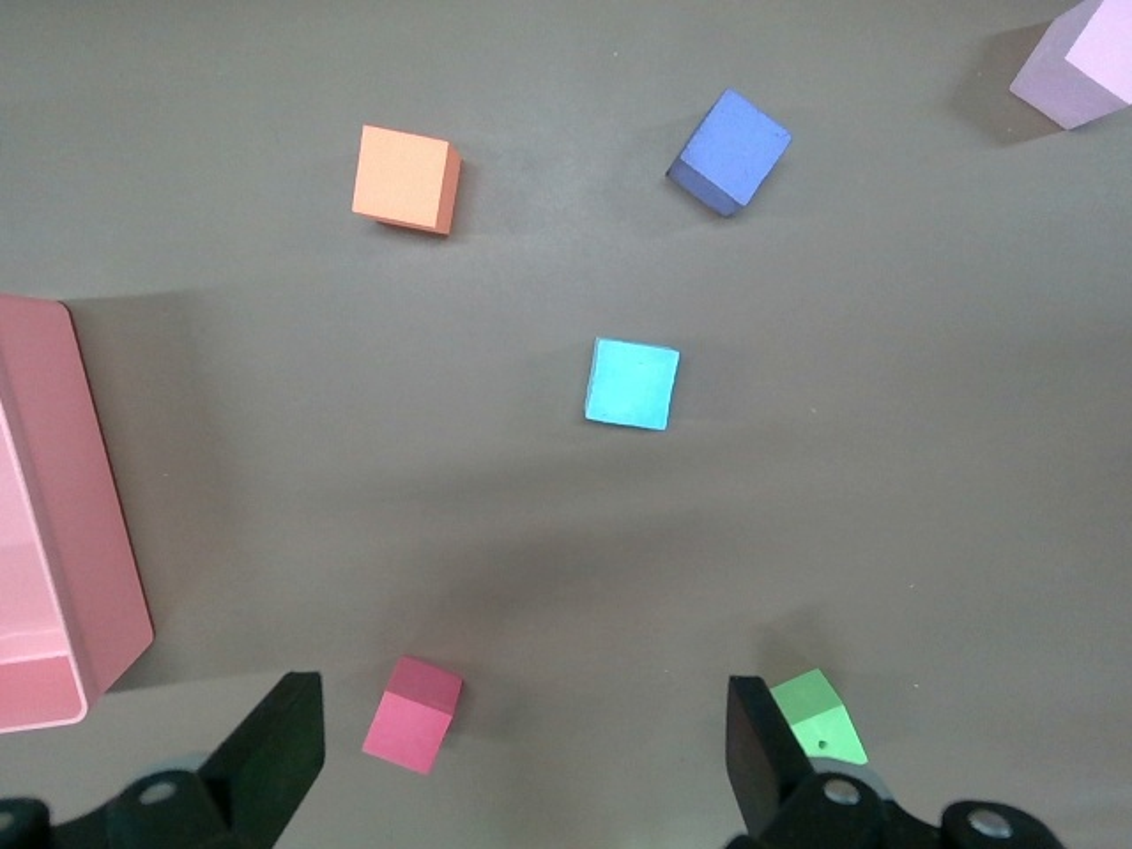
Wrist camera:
Q: Nudging the pink tray seen at column 99, row 531 so it sits further from the image's vertical centre line means moving it which way, right or left?
(1) left
(2) right
A: (1) left
Q: Sliding the pink tray seen at column 99, row 531 straight sideways out of the frame, which way is the longer trip, left or right?
(1) left
(2) right
A: (2) right
